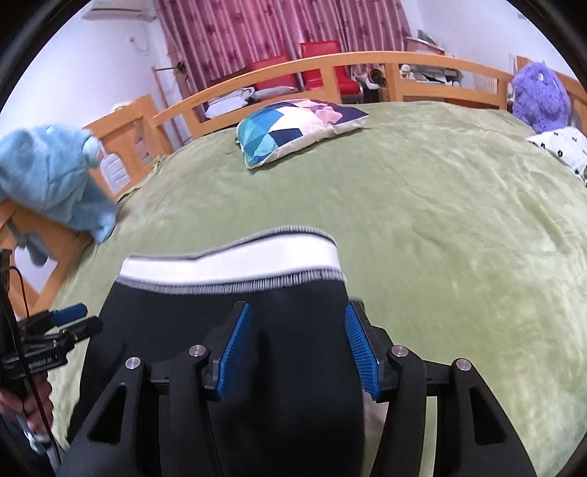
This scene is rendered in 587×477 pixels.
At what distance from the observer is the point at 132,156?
0.771 metres

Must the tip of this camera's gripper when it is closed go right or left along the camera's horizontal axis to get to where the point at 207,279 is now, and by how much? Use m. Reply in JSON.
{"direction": "left", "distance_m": 0.082}

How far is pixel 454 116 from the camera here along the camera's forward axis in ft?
1.945

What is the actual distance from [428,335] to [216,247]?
30.6 cm

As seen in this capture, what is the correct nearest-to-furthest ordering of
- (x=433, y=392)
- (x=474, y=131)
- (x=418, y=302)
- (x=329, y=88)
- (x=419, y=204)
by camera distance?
(x=433, y=392) → (x=418, y=302) → (x=419, y=204) → (x=474, y=131) → (x=329, y=88)

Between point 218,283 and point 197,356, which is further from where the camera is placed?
point 218,283

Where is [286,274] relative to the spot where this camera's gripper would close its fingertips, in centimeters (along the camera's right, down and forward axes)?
(-1.0, -1.9, 3.5)

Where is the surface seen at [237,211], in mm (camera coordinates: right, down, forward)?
(-110, -71, 397)

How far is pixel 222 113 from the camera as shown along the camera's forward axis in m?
1.544

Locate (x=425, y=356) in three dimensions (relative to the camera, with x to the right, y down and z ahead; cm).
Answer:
(11.1, 9.3, 15.9)

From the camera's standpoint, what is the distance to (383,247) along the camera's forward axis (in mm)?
260

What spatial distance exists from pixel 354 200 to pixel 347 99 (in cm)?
145.8

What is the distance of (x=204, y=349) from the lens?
75mm

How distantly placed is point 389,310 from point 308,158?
40.2 centimetres

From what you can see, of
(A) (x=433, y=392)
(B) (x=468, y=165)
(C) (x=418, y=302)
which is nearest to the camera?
(A) (x=433, y=392)

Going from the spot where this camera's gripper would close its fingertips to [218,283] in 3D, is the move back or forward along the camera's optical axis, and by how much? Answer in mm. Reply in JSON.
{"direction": "forward", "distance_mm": 55}

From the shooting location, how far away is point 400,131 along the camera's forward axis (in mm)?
525

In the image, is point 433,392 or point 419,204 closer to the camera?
point 433,392

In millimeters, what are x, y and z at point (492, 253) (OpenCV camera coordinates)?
(244, 4, 206)

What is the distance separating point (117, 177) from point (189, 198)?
2.180 feet

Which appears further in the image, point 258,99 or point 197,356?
point 258,99

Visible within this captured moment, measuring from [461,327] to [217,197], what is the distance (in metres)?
0.485

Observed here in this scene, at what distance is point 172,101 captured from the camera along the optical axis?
180.2 cm

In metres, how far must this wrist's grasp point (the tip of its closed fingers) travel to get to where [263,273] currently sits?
0.055

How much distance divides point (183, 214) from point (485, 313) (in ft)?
1.789

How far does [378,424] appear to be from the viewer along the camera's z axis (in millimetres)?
125

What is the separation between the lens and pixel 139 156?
2.695 feet
